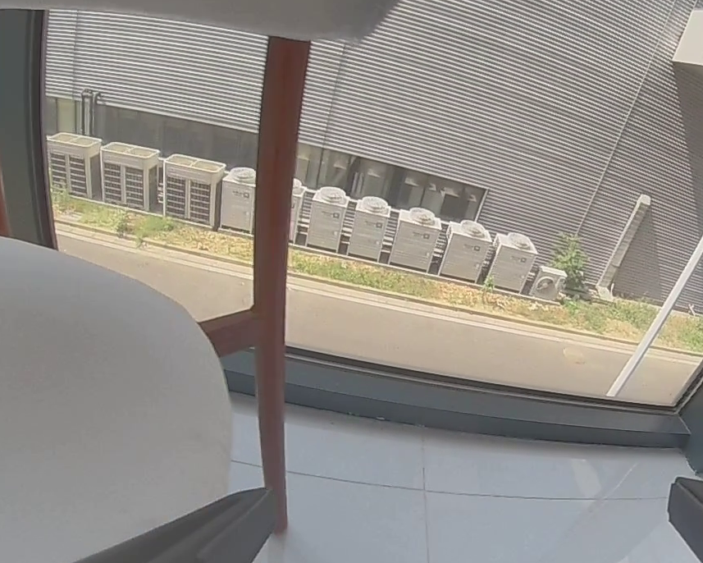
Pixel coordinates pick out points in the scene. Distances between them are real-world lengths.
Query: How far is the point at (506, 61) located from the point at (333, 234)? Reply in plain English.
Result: The 3D distance between the point at (506, 61) and the point at (333, 234) comes to 0.371m.
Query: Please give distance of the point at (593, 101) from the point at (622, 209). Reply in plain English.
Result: The point at (593, 101) and the point at (622, 209) are 0.190m apart.
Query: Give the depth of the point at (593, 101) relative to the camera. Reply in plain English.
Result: From the viewpoint of this photo, the point at (593, 101) is 0.522m away.
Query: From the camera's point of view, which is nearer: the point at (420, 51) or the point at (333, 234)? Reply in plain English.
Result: In this photo, of the point at (420, 51) and the point at (333, 234), the one closer to the camera is the point at (420, 51).
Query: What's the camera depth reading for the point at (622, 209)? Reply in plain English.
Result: The depth of the point at (622, 209) is 0.596m.
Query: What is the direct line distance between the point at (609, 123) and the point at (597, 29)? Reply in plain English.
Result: The estimated distance from the point at (597, 29) to the point at (609, 123) is 0.141m.
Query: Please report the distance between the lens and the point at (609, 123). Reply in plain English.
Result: From the viewpoint of this photo, the point at (609, 123) is 0.534m away.
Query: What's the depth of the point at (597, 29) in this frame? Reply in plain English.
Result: The z-distance from the camera to the point at (597, 29) is 0.471m.
